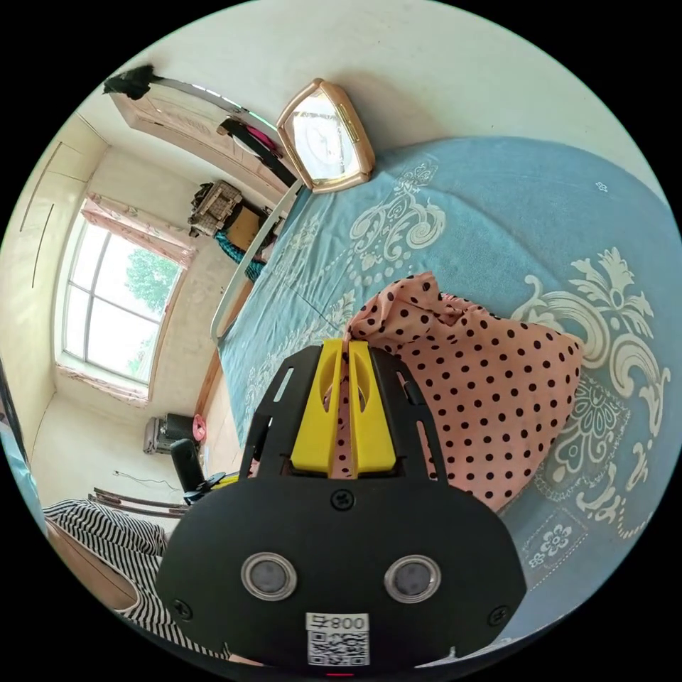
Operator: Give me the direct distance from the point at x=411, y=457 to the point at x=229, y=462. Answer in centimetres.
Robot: 257.7
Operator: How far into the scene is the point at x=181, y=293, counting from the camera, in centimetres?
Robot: 211.9
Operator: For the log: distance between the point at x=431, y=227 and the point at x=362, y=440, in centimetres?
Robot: 32.5
